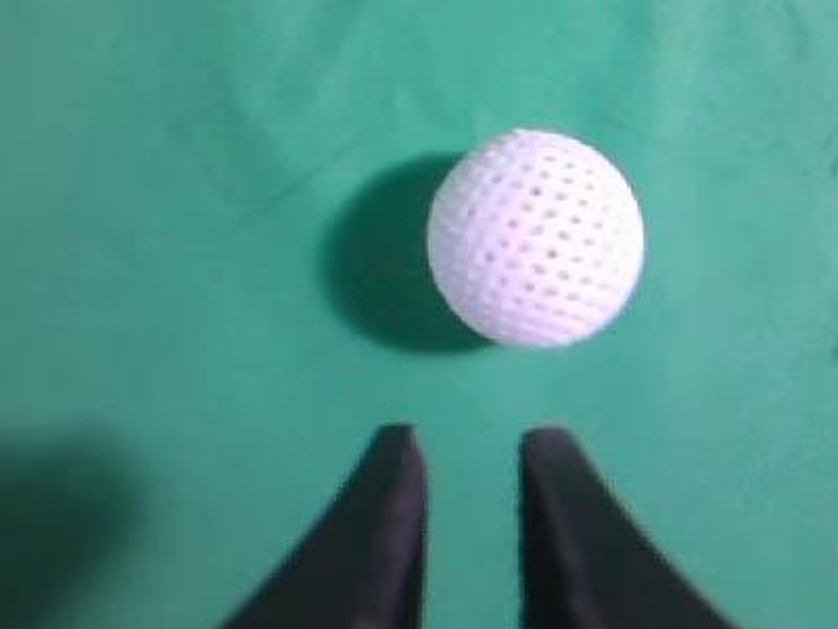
**Question:** Let's figure out how wide the ball at (536, 228) is. Give it in cm. No need to be exact.
**Answer:** 4 centimeters

**Question:** How far away from the viewer does the ball at (536, 228) sit (cm)? No need to be exact.
**Answer:** 18 centimeters

